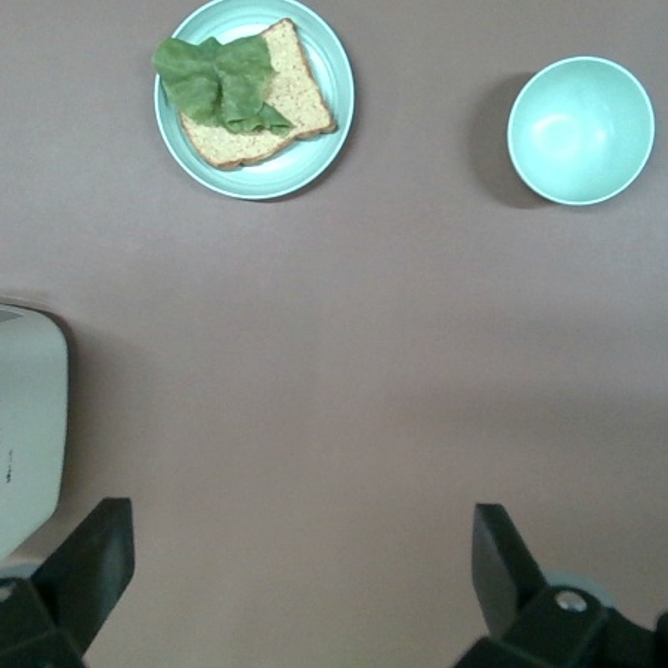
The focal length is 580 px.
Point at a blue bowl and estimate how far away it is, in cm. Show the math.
Position in the image: (582, 115)
Edge pixels: (580, 57), (580, 203)
Size in the image = 203 - 57 = 146 px
Actual size ≈ 13.5 cm
Depth = focal length * actual size / size in the image = 580 * 13.5 / 146 = 53.6 cm
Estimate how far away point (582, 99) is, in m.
0.563
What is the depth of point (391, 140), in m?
0.595
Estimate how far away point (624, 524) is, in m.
0.633
